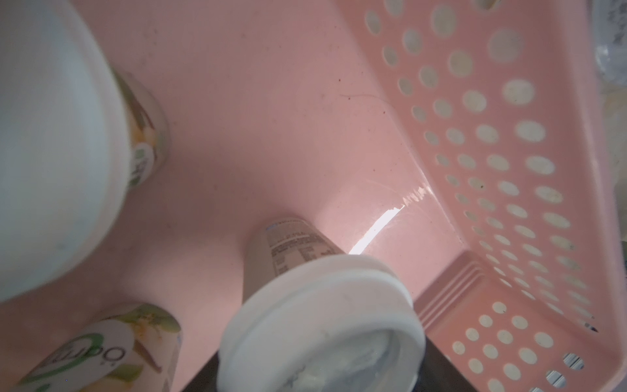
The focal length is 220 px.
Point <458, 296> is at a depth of 0.18 m.
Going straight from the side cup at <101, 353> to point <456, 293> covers 0.22 m.
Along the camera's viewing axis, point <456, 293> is 0.18 m out.
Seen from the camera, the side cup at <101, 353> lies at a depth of 0.09 m.
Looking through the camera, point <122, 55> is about 0.09 m away.
